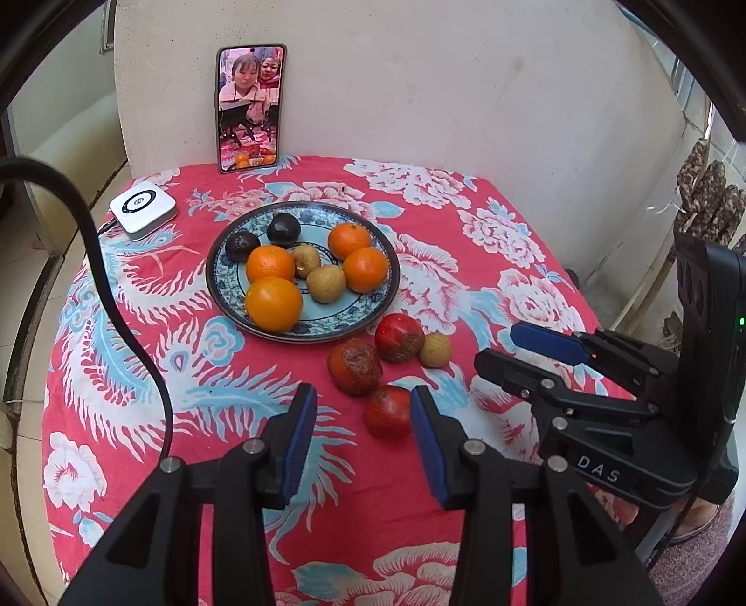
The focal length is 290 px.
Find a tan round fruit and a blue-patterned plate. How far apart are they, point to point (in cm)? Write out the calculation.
Tan round fruit: pixel (325, 283), depth ≈ 18.6 cm
Blue-patterned plate: pixel (335, 320), depth ≈ 19.4 cm
Difference across the image ≈ 2.6 cm
Depth difference = 19.4 − 18.6 = 0.8 cm
Distance = √(difference across the image² + depth difference²) = √(2.6² + 0.8²) = 2.7 cm
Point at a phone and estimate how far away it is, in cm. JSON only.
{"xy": [247, 140], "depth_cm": 26.7}
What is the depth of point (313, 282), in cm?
18.8
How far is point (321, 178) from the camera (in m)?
0.304
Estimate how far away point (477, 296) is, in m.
0.244
